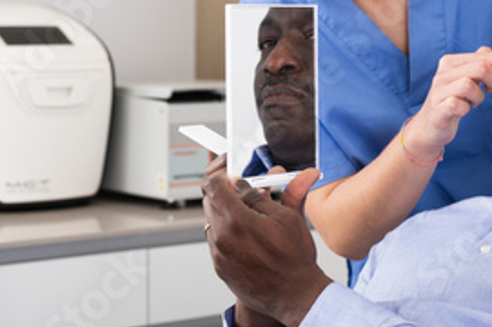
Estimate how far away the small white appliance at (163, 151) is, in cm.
251.6
